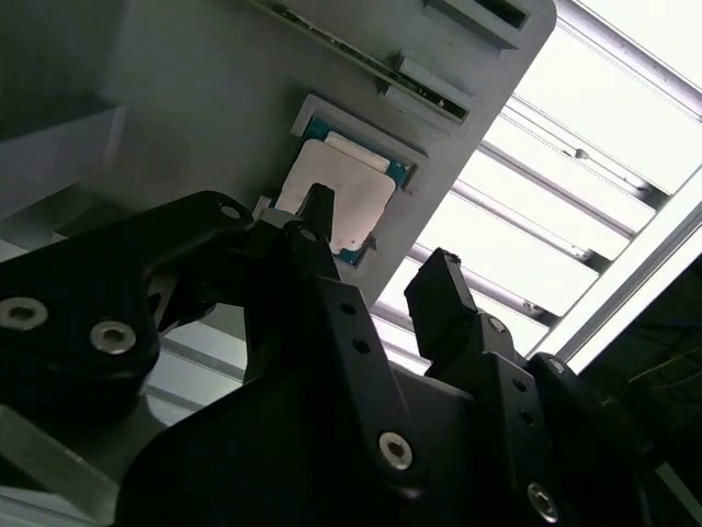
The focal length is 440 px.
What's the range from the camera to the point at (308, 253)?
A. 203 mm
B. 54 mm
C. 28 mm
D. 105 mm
D

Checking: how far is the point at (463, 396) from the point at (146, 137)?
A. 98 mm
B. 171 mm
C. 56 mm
B

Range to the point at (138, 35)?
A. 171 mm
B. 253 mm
A

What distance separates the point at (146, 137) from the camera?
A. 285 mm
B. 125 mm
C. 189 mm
C

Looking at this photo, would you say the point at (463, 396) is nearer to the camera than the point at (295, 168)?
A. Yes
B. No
A

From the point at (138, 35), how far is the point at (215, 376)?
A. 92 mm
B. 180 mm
B

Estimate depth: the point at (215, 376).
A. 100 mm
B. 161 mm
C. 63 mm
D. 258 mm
D

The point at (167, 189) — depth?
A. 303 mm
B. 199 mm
B

